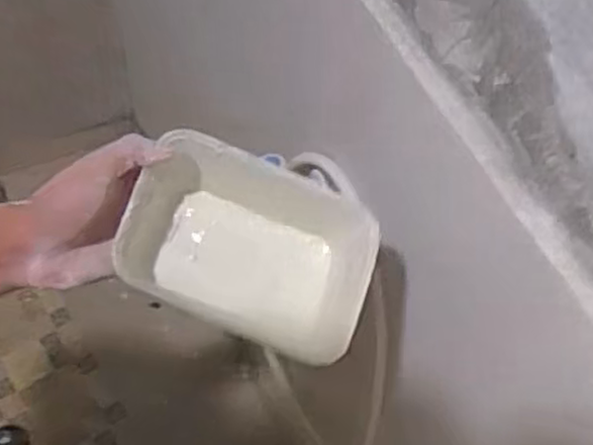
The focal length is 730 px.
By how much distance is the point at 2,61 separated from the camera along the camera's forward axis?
1.472m

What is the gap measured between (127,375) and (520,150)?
47.96 inches

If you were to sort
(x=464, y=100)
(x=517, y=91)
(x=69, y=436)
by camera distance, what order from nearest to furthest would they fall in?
(x=517, y=91) → (x=464, y=100) → (x=69, y=436)

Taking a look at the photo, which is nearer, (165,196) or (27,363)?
(165,196)

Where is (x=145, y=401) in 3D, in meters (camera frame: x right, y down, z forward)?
(-0.312, 0.369, 1.504)

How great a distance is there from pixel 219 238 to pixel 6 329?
1.156m

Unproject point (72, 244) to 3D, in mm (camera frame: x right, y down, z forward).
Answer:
(-160, 16, 518)

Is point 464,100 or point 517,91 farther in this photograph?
point 464,100

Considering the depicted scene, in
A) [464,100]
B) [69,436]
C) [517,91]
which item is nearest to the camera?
[517,91]

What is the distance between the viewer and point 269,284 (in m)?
0.566

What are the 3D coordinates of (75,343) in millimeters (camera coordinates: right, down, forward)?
(-475, 259, 1558)

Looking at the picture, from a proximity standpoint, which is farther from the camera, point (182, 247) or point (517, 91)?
point (182, 247)

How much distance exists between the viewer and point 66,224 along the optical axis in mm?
498

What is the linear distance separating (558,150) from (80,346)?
130.7 cm

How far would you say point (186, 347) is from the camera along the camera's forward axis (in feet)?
5.059

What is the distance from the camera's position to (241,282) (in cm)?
56.5

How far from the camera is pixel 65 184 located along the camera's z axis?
1.623ft

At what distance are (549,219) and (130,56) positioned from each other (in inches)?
49.56

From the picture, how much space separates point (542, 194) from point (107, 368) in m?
1.240

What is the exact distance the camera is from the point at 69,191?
0.496 meters

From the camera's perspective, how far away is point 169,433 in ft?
4.835

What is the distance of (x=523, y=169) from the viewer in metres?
0.483

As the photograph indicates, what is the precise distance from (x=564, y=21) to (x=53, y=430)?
134.9 cm
